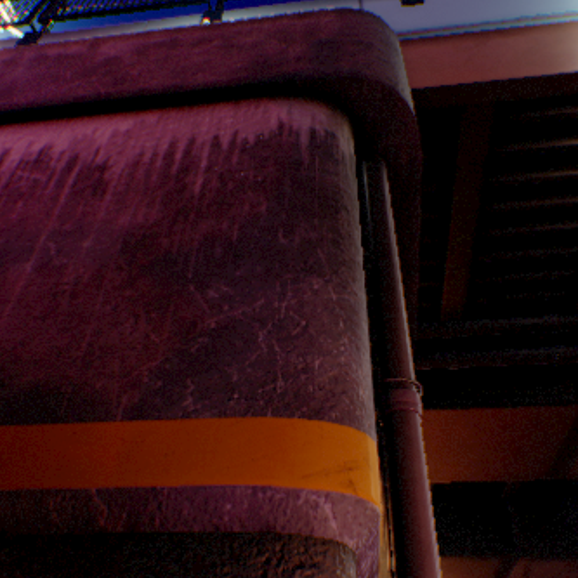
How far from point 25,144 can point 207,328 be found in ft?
8.44

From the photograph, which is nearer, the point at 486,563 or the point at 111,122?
the point at 111,122

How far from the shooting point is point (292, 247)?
314cm

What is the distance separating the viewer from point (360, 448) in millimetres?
2329

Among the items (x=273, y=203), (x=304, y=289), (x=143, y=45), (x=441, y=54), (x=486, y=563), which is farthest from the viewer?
(x=486, y=563)

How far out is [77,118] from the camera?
4522 millimetres

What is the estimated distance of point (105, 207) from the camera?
361cm

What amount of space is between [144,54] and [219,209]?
7.64ft

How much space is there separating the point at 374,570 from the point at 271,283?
1.55m

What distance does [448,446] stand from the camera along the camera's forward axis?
7.70m

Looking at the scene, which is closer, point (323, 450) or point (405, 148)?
point (323, 450)

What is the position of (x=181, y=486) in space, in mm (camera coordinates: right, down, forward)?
(-433, 797, 2141)

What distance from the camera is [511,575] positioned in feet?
37.5

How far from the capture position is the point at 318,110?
4256mm

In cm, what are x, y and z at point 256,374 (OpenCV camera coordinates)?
(-15, 40, 251)

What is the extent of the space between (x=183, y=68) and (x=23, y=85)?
54.6 inches

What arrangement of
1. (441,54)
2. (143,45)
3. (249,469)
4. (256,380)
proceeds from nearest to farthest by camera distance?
(249,469) → (256,380) → (143,45) → (441,54)

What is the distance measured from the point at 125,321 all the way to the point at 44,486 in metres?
0.92

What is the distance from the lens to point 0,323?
2.95 m

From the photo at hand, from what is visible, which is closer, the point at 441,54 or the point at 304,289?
the point at 304,289

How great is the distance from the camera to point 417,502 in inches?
97.5

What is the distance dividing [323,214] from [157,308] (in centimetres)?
115

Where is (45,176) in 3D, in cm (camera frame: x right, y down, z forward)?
(-169, -76, 397)
